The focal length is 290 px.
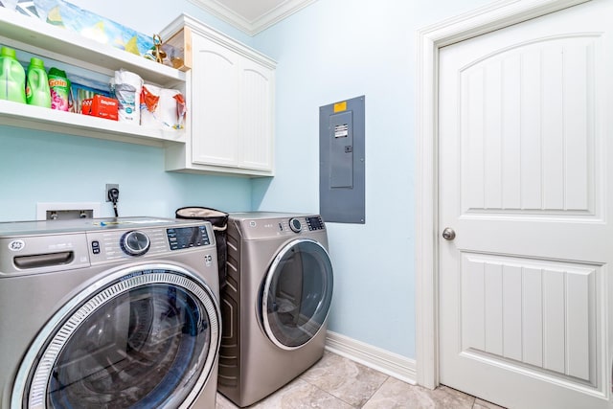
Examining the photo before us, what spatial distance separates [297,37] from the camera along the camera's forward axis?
7.13ft

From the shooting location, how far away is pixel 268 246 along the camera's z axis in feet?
4.69

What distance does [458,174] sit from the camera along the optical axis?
5.16ft

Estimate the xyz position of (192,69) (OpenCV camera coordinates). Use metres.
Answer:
(-0.68, -0.81, 1.72)

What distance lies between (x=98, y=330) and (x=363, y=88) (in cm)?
178

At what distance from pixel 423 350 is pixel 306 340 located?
2.12 feet

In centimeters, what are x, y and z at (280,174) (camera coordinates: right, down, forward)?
(-21, -23, 228)

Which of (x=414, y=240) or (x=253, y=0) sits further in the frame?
(x=253, y=0)

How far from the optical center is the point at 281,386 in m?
1.53

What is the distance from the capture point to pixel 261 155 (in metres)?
2.20

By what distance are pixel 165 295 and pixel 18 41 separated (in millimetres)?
1398

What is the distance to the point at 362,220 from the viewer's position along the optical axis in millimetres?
1838

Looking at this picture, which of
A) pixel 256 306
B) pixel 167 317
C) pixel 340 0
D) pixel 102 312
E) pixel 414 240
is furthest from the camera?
pixel 340 0

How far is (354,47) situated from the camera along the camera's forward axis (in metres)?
1.86

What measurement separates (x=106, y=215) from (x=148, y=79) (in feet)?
2.78

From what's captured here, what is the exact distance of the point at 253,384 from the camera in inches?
55.1

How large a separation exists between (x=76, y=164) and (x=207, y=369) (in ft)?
4.19

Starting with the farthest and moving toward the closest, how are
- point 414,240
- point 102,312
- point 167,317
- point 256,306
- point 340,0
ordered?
point 340,0 > point 414,240 > point 256,306 > point 167,317 > point 102,312

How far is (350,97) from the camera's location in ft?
6.20

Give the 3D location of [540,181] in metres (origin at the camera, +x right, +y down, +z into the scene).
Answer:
(1.10, -0.11, 1.36)

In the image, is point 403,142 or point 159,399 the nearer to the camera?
point 159,399

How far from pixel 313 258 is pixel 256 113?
116cm

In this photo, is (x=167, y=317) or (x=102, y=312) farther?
(x=167, y=317)
